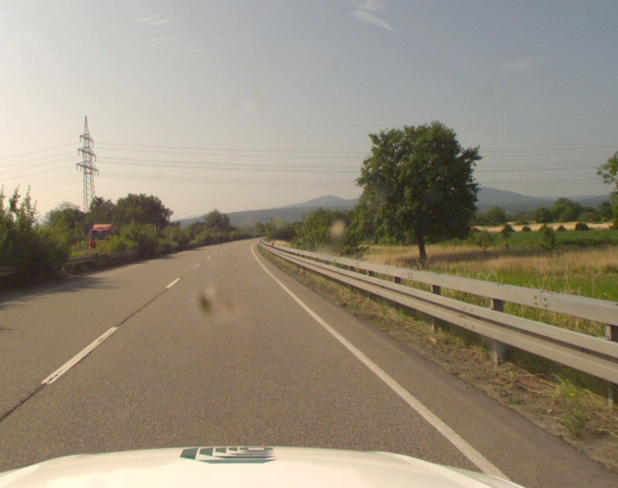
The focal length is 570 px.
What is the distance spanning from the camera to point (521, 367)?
22.4 ft

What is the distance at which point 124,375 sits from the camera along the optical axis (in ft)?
20.4

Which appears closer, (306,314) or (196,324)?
(196,324)

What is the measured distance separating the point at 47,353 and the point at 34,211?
12471mm

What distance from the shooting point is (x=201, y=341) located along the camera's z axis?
27.4 ft

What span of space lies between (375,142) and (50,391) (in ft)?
217

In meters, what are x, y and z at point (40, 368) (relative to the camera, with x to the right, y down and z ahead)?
(-3.29, 1.50, 6.47)

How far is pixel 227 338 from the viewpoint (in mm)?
8617

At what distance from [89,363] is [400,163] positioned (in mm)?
69135

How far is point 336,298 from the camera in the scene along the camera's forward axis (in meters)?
14.5

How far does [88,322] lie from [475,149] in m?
66.5

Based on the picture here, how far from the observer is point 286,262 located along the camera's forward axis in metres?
31.4

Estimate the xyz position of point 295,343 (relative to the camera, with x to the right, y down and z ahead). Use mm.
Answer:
(-272, 1420, 8299)

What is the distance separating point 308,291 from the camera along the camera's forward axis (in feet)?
54.0

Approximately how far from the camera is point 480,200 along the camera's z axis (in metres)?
69.1

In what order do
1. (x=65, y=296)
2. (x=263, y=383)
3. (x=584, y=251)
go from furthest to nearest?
(x=584, y=251) > (x=65, y=296) > (x=263, y=383)

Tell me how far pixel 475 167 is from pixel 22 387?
6533 cm

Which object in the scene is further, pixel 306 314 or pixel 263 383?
pixel 306 314

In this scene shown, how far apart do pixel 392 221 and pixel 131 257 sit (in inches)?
1344

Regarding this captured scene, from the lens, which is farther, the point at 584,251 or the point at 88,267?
the point at 584,251

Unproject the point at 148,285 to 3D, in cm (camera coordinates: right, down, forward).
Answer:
(-564, 141, 1889)

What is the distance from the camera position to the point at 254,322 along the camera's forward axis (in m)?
10.3

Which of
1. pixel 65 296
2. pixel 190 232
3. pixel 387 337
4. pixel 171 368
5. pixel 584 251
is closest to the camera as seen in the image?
pixel 171 368
